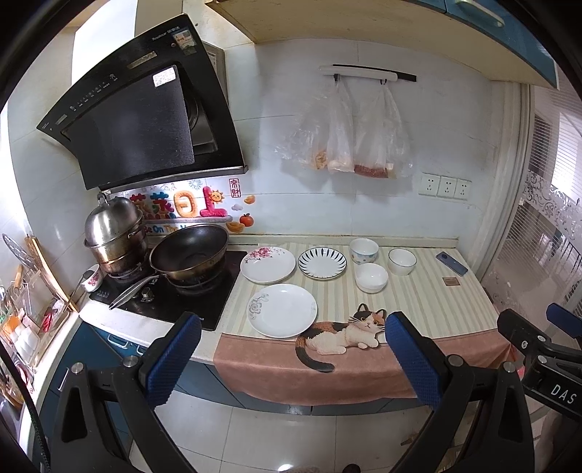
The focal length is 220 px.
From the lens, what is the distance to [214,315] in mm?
645

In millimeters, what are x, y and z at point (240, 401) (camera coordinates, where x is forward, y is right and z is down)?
(823, -241, 709)

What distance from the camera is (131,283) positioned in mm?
764

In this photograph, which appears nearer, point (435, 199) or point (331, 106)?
point (331, 106)

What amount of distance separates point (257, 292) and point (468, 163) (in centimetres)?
95.6

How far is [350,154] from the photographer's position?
2.040 ft

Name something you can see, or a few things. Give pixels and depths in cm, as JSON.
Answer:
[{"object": "striped cloth", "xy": [417, 291], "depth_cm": 68.4}]

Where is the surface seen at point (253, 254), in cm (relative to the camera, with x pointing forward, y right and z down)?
(87.7, -15.7, 3.1)

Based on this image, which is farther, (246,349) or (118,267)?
(118,267)

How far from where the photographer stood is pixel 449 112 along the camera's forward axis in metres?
0.55

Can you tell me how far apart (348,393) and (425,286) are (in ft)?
1.50

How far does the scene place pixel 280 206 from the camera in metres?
0.87

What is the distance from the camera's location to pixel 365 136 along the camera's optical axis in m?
0.62

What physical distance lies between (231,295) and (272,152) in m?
0.52

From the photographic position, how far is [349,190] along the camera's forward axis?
0.80 meters

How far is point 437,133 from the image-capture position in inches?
24.07

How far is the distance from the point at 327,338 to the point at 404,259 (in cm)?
44.7

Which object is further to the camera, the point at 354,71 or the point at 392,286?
the point at 392,286
